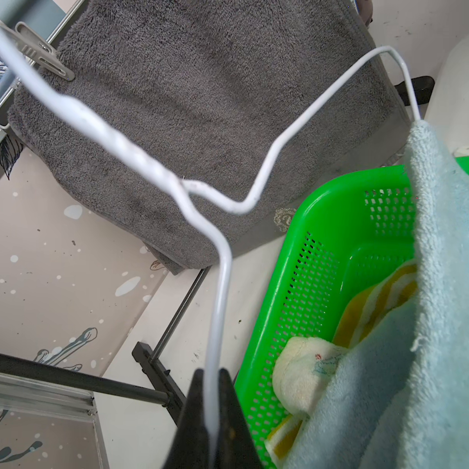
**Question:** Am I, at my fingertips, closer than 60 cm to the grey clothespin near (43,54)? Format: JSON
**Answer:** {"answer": true}

